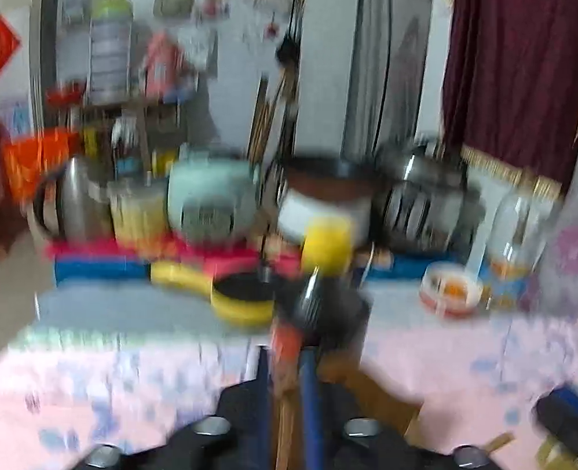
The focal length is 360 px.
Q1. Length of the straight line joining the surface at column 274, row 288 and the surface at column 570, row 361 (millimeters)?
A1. 571 millimeters.

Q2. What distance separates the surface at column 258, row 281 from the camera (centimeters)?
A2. 63.5 centimeters.

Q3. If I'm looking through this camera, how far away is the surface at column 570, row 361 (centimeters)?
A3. 46.1 centimeters.

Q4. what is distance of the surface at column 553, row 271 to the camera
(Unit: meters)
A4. 0.563 meters.

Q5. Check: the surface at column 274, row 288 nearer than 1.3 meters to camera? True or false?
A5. True.

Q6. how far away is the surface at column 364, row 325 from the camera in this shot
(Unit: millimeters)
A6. 249 millimeters.

